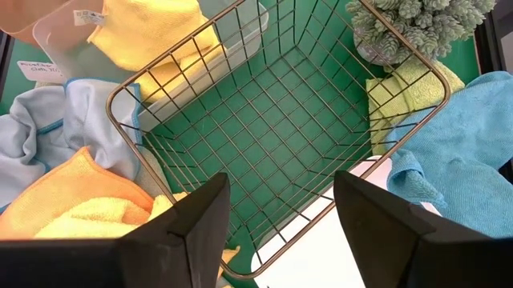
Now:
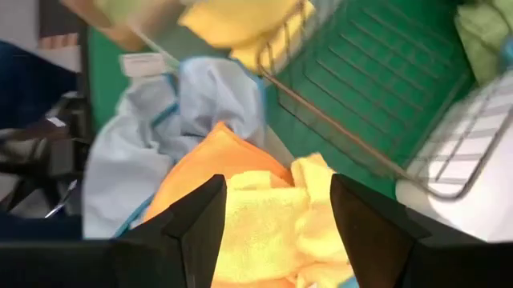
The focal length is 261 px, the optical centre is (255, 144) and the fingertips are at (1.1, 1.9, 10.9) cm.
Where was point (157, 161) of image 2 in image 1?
[21, 171]
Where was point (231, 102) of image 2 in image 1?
[96, 131]
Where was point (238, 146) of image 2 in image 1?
[97, 173]
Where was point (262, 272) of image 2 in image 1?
out of view
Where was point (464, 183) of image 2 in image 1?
[264, 263]
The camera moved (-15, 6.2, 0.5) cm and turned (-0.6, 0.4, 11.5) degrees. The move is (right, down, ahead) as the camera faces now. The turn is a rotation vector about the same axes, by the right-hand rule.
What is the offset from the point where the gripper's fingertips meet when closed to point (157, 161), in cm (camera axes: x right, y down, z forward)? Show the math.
Same point in image 1: (21, 171)
Lens distortion: small
With the camera's turn undone = (21, 171) rotated by (0.6, -0.4, -11.5) degrees = (28, 215)
Parallax in x = 28 − 157 = -129 px
Pixels from centre = 28 − 255 = -227 px
Depth = (focal length × move right − pixels from centre × move ahead) ÷ parallax = (261 × (-15) − (-227) × 0.5) ÷ (-129) = (-3915 − (-113.5)) ÷ (-129) = -3801.5 ÷ (-129) = 29.5 cm
Right of the camera = (x − centre x) × depth ÷ focal length = (157 − 255) × 29.5 ÷ 261 = -11.1 cm
Down from the camera = (y − centre y) × depth ÷ focal length = (161 − 144) × 29.5 ÷ 261 = 1.9 cm
Offset = (right, down, depth) − fingertips = (-11.1, 1.9, 29.5) − (1.1, 1.9, 10.9) = (-12.2, 0.0, 18.6) cm
If I closed now, would that point be between the fingertips? no
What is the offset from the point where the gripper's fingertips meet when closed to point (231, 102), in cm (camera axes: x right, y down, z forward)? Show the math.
Same point in image 1: (96, 131)
Lens distortion: small
With the camera's turn undone = (96, 131) rotated by (0.6, -0.4, -11.5) degrees = (94, 161)
Parallax in x = 94 − 231 = -137 px
Pixels from centre = 94 − 255 = -161 px
Depth = (focal length × move right − pixels from centre × move ahead) ÷ parallax = (261 × (-15) − (-161) × 0.5) ÷ (-137) = (-3915 − (-80.5)) ÷ (-137) = -3834.5 ÷ (-137) = 28.0 cm
Right of the camera = (x − centre x) × depth ÷ focal length = (231 − 255) × 28.0 ÷ 261 = -2.6 cm
Down from the camera = (y − centre y) × depth ÷ focal length = (102 − 144) × 28.0 ÷ 261 = -4.5 cm
Offset = (right, down, depth) − fingertips = (-2.6, -4.5, 28.0) − (1.1, 1.9, 10.9) = (-3.7, -6.4, 17.1) cm
If I closed now, would that point be between the fingertips? no
